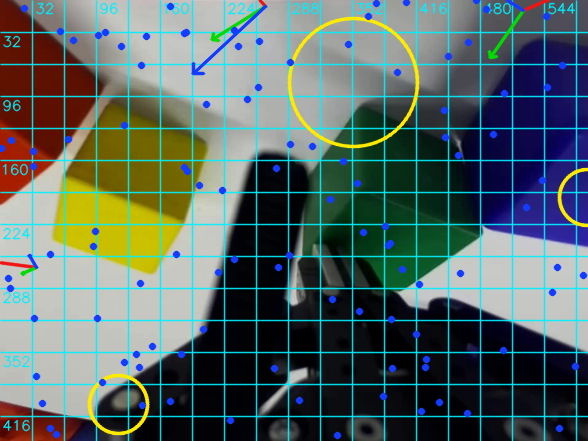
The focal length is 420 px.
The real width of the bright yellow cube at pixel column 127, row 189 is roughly 5 cm.
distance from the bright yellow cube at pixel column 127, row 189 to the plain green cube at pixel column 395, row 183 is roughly 10 cm
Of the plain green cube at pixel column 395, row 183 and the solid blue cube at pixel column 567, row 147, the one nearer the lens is the solid blue cube.
